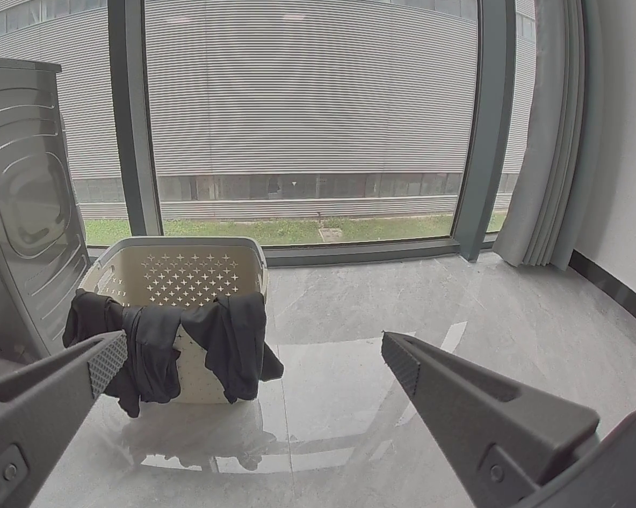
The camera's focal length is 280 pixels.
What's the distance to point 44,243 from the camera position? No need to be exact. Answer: Approximately 0.52 m.
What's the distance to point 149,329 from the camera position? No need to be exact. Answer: Approximately 0.43 m.
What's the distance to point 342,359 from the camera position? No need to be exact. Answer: Approximately 0.83 m.
